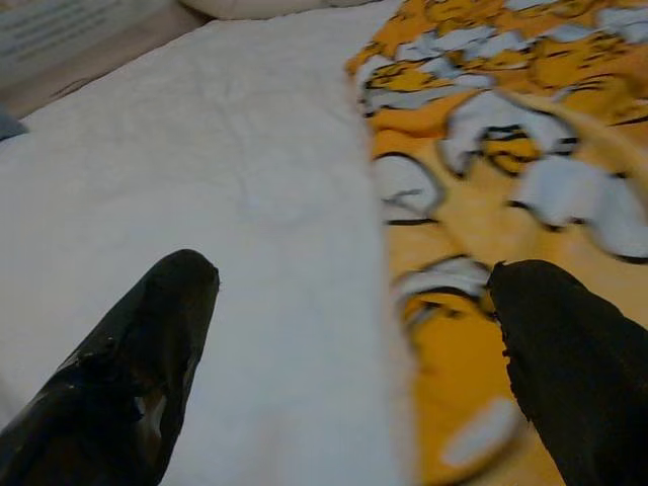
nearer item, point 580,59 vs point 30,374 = point 30,374
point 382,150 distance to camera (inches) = 17.4
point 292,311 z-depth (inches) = 12.8
